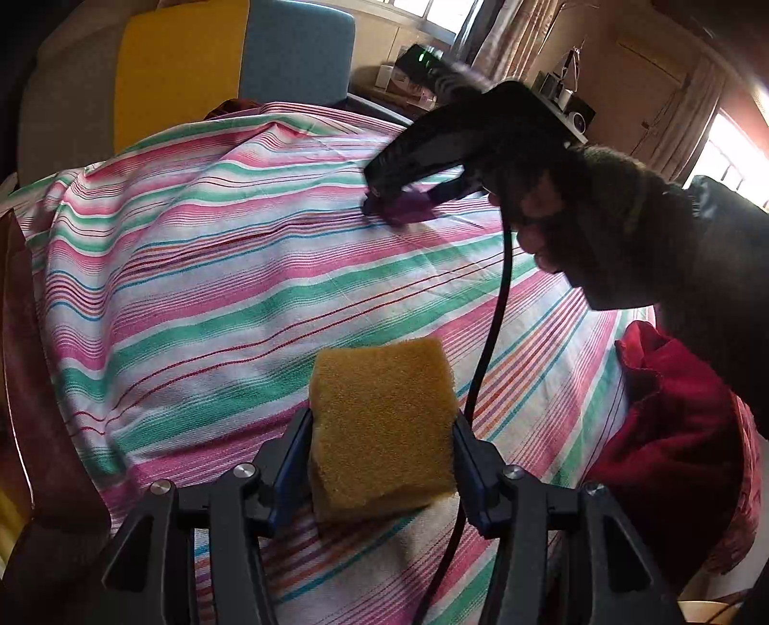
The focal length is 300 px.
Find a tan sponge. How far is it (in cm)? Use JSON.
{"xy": [383, 406], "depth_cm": 11.0}
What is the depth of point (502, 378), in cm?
17.4
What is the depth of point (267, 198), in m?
0.23
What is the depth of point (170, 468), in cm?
8.7
